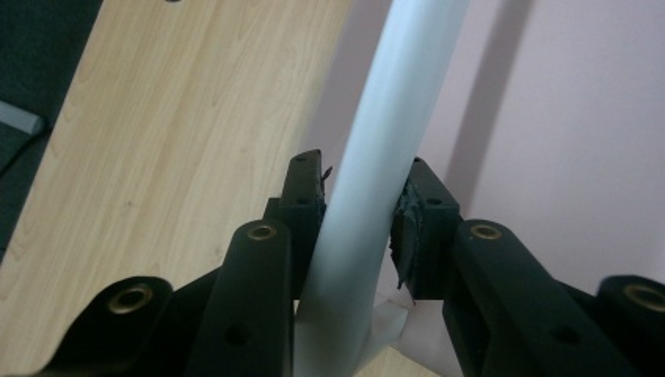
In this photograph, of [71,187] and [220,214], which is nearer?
[220,214]

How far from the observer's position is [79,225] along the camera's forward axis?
0.37 metres

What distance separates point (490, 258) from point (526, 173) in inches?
6.20

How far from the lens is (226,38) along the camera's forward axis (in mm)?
362

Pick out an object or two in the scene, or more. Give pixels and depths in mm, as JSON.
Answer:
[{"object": "pale bar", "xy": [369, 204], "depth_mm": 84}]

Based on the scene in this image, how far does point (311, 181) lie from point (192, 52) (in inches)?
13.32

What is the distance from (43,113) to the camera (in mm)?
1171

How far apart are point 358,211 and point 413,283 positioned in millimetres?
24

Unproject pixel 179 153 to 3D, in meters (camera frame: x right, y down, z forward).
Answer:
(-0.160, -0.037, 0.355)

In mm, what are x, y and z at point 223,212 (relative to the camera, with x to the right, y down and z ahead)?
(-109, 24, 339)

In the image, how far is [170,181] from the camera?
13.91 inches

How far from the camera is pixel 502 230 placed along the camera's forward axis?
7.9 centimetres

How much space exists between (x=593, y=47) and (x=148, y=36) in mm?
413

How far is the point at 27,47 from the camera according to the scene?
121.3cm

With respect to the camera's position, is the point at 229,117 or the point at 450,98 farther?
the point at 229,117

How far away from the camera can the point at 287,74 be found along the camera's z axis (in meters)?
0.34

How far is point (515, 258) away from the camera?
6.9cm

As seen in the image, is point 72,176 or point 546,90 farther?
point 72,176
